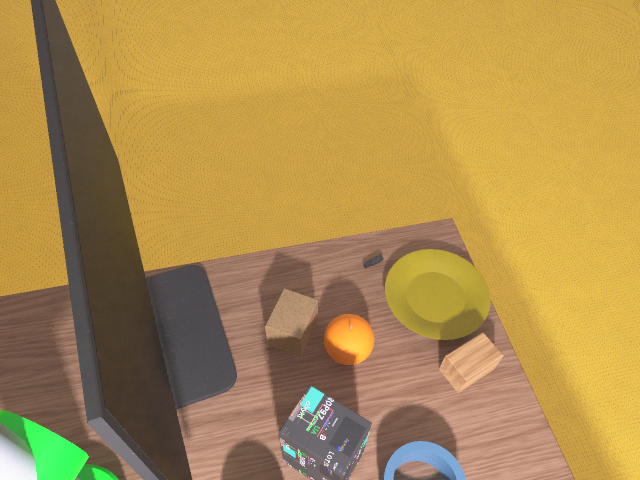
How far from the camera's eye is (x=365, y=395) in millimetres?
759

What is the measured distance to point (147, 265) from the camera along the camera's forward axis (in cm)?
173.0

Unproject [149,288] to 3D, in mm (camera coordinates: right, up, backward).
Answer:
(-262, -75, -843)

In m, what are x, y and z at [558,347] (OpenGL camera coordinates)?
(0.690, -0.311, -1.587)

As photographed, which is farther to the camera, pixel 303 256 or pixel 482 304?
pixel 303 256

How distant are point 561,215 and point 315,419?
154.2cm

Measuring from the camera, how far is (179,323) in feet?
2.65

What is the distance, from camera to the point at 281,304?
2.539ft

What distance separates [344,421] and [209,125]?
1.70 m

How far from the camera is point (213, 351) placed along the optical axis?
783 mm

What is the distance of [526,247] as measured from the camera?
1.80 meters

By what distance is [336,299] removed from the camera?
2.784 feet

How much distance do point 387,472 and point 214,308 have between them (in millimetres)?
341

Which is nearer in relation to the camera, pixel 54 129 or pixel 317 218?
pixel 54 129

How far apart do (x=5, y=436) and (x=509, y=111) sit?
2.14 metres

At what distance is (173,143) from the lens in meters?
2.05
